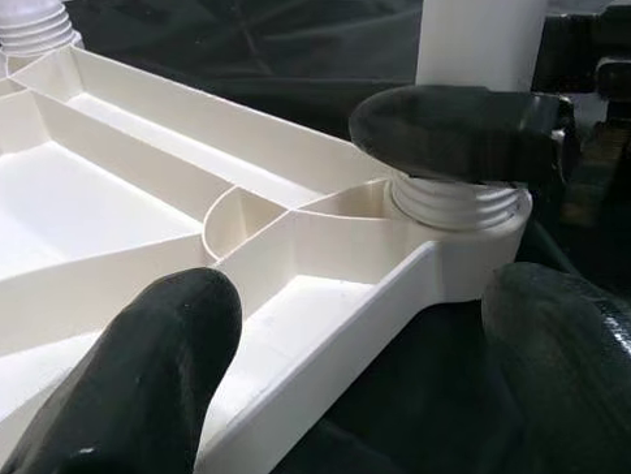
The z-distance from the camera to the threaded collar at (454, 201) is 6.6 inches.
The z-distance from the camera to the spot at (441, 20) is 6.0 inches.
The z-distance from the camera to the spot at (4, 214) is 10.1 inches.
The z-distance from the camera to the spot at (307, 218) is 7.4 inches.
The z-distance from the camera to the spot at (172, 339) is 2.7 inches.
